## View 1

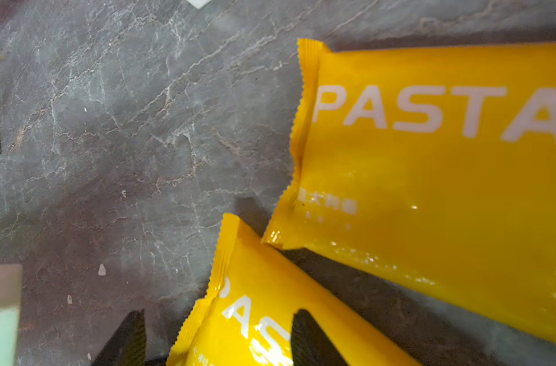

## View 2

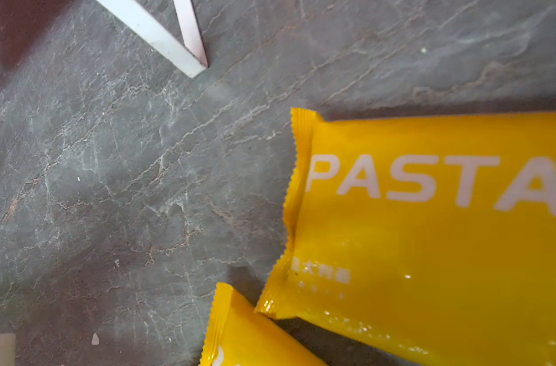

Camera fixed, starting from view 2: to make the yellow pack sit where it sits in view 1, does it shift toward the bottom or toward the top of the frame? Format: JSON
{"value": "toward the top"}
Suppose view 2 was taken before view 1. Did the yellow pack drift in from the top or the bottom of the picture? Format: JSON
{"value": "the bottom"}
